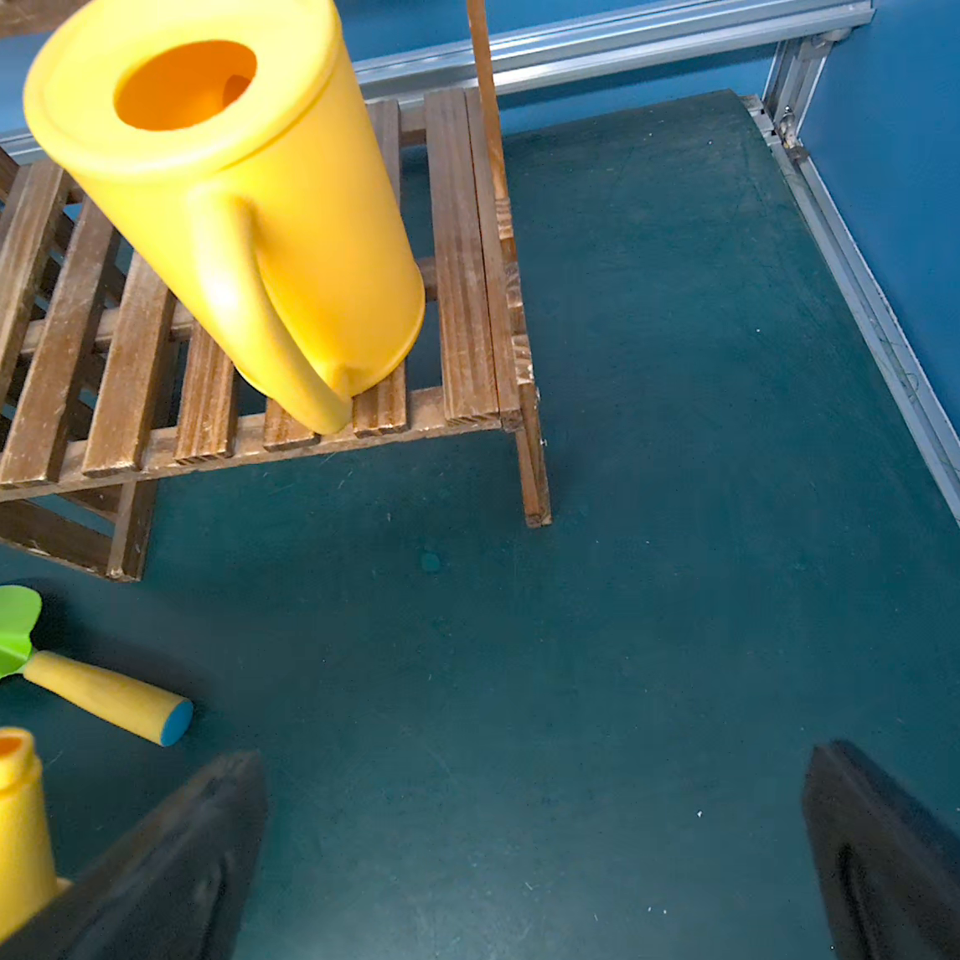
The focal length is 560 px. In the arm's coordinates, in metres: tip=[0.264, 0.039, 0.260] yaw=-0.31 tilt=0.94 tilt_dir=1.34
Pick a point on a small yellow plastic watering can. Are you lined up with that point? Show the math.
Small yellow plastic watering can: at (240, 131)
Going straight down, the gripper lands at: (554, 792)
Error right in the picture ≈ -0.072 m
Error up in the picture ≈ 0.147 m
Picture right, in the arm's axes = (cos(yaw), sin(yaw)) = (cos(-0.31), sin(-0.31)) = (0.952, -0.305)
Picture up, in the arm's axes = (-sin(yaw), cos(yaw)) = (0.305, 0.952)
Move = error right · picture right + error up · picture up = -0.072 · (0.952, -0.305) + 0.147 · (0.305, 0.952) = (-0.024, 0.162) m
New position = tip + move = (0.264, 0.039) + (-0.024, 0.162) = (0.240, 0.201) m
Length of the move = √((-0.024)² + 0.162²) = 0.164 m
Lined up (within 0.02 m)? 0.164 ≥ 0.02, so no
